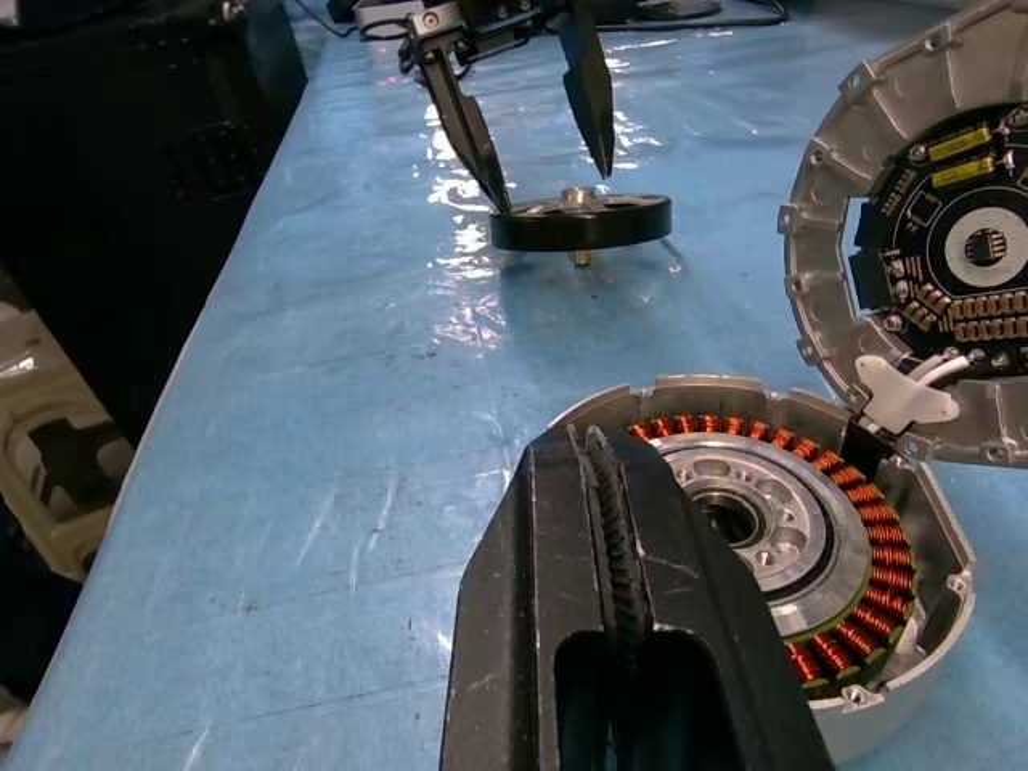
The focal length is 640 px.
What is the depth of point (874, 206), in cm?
14.8
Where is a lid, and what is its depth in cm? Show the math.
Position in the image: (916, 322)
Edge pixels: (903, 45), (903, 453)
Span in the image = 453 - 45 = 408 px
Physical span ≈ 8.8 cm
Depth = focal length · physical span / span in the image = 640 · 8.8 / 408 = 13.8 cm
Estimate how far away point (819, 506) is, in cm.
14.4
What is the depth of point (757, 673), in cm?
5.8
